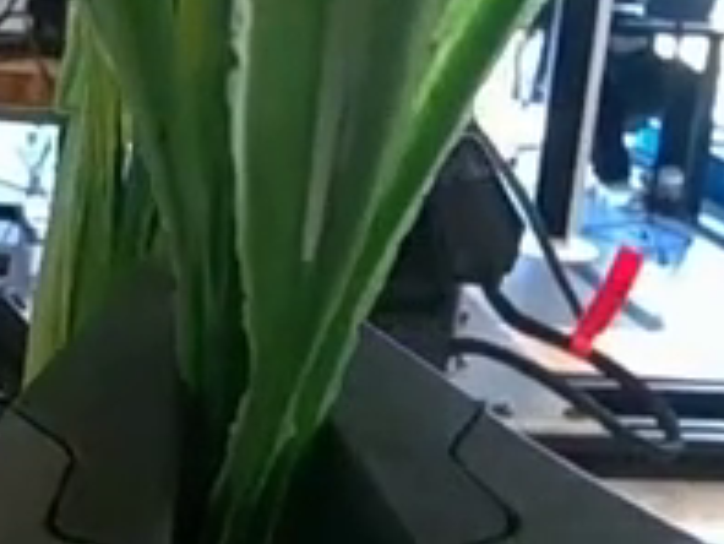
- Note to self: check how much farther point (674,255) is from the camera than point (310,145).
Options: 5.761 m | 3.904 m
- 3.904 m
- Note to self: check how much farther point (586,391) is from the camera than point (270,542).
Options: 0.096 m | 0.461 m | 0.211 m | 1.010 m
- 0.461 m
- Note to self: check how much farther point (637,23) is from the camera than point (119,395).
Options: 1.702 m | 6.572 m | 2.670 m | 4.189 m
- 4.189 m
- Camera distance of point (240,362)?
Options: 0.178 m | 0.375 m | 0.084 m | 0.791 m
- 0.084 m
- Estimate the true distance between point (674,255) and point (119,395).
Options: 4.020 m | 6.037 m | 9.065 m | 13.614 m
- 4.020 m
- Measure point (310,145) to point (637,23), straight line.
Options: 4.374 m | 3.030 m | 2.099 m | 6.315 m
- 4.374 m
